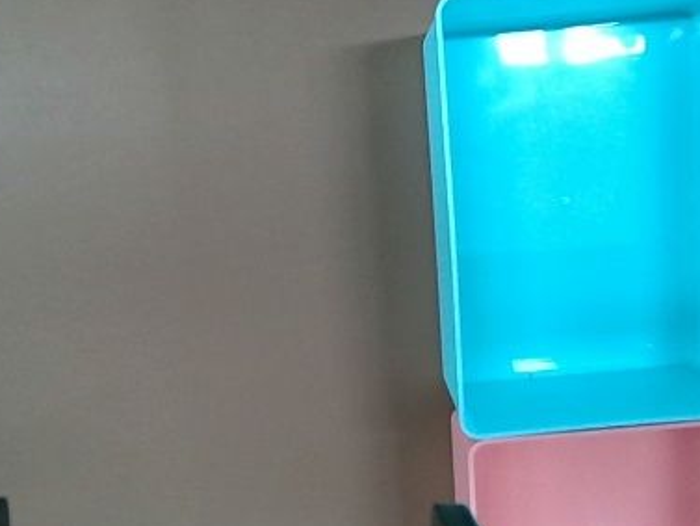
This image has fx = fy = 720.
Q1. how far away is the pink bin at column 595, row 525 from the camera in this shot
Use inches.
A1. The pink bin at column 595, row 525 sits 26.0 inches from the camera.

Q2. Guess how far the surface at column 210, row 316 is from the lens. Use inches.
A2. Measured from the camera, the surface at column 210, row 316 is 24.0 inches away.

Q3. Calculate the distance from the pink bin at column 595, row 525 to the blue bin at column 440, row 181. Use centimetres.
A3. Taking depth into account, the pink bin at column 595, row 525 and the blue bin at column 440, row 181 are 34.5 centimetres apart.

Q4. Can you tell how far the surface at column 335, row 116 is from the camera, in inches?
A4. Relative to the camera, the surface at column 335, row 116 sits at a depth of 23.6 inches.

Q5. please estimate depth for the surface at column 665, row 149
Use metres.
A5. The surface at column 665, row 149 is at a depth of 0.628 metres.

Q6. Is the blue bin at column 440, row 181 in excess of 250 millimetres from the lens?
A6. yes

